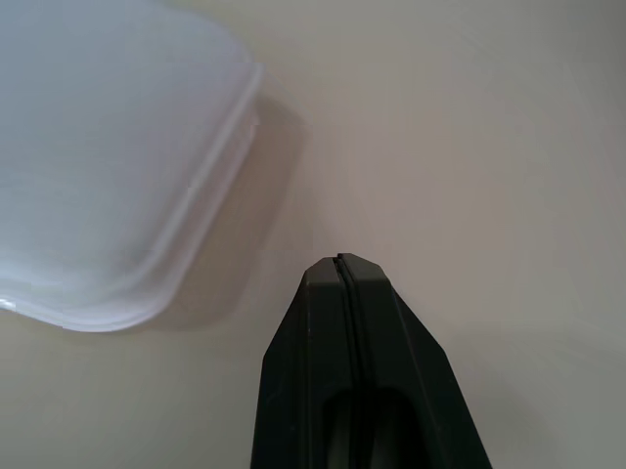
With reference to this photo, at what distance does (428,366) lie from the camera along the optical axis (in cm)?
6.0

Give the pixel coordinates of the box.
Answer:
(109, 156)

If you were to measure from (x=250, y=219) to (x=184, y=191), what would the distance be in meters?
0.020

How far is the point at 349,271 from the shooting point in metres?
0.078

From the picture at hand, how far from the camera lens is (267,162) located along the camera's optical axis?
12.4 centimetres

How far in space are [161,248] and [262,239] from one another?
0.093 ft

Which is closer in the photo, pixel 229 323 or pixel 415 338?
pixel 415 338

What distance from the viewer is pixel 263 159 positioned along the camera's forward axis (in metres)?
0.124

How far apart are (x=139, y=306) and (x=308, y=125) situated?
80mm

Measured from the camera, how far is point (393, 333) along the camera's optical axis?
0.205ft

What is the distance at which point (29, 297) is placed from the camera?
0.086 metres

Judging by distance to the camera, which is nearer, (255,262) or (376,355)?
(376,355)

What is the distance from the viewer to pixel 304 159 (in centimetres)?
12.7

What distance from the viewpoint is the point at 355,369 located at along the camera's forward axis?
0.198ft

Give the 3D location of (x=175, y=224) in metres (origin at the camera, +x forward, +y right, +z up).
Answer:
(0.098, -0.034, 0.002)

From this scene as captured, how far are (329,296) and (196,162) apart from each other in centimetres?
6.1

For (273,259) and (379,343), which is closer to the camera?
(379,343)

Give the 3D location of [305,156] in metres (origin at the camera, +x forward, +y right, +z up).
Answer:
(0.127, -0.001, 0.025)
